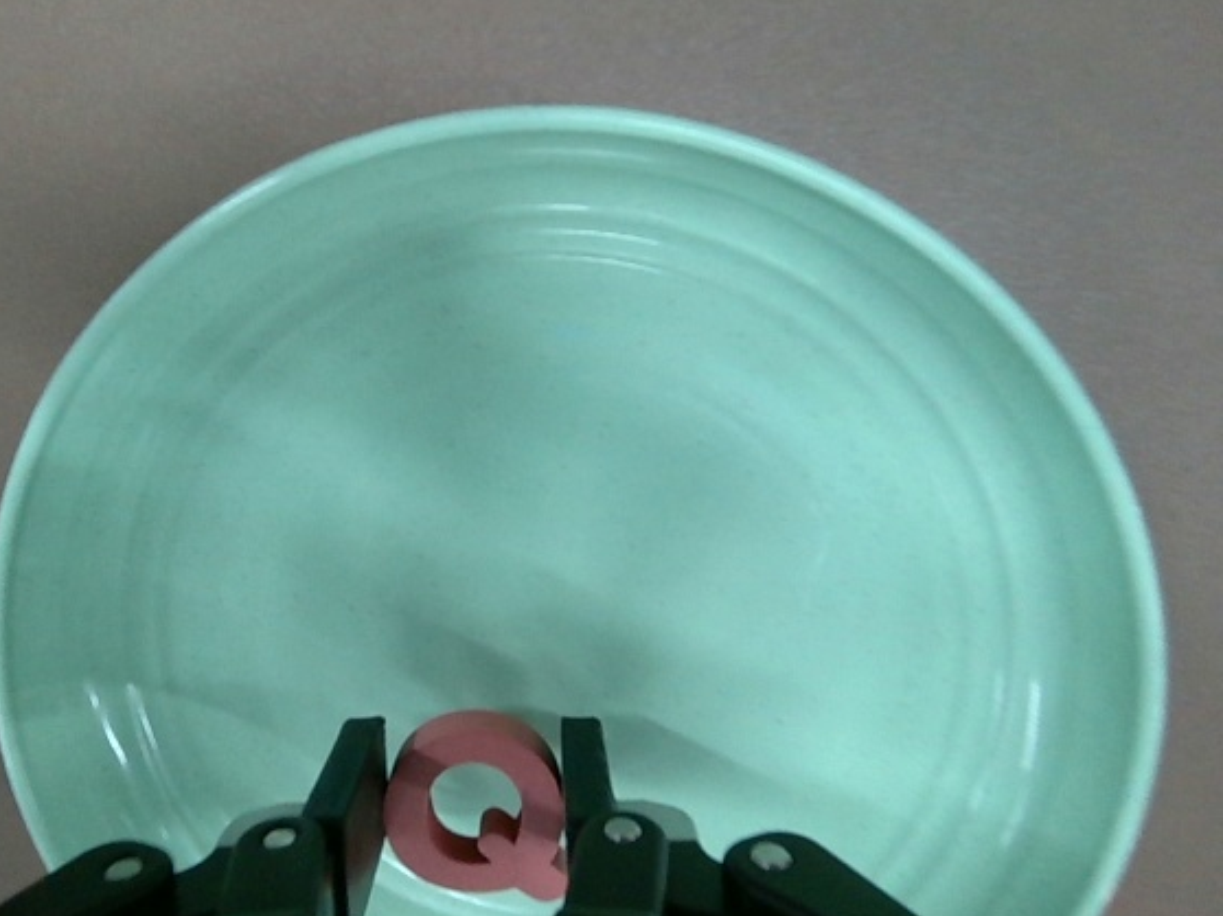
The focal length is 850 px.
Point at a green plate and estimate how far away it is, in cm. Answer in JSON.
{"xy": [150, 474], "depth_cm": 15.6}
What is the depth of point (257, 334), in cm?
15.0
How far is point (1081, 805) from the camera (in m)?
0.143
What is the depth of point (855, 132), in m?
0.143
